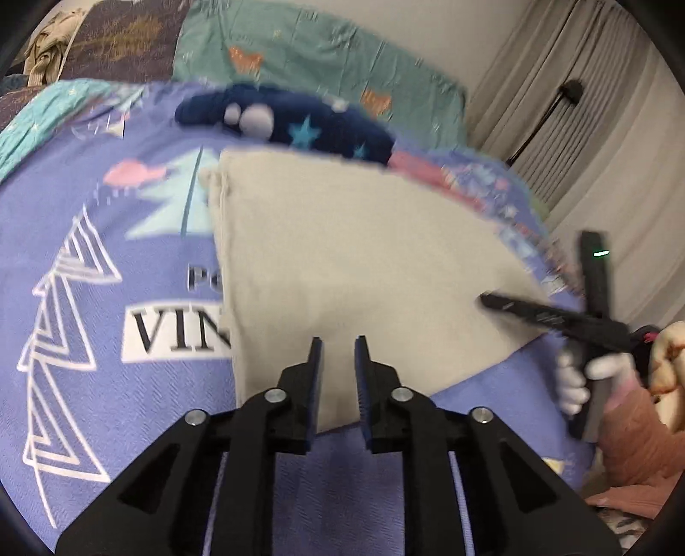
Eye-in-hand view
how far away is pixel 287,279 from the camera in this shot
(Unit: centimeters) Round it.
It's roughly 17 cm from the lens.
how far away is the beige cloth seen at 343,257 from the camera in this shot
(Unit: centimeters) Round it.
It's roughly 20 cm from the lens.
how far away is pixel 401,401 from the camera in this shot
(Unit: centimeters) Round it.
It's roughly 7 cm from the lens.
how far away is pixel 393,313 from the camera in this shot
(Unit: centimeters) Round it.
It's roughly 19 cm from the lens.
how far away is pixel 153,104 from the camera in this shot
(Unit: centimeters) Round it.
It's roughly 36 cm from the lens.
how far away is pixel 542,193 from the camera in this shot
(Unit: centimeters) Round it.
It's roughly 102 cm from the lens.
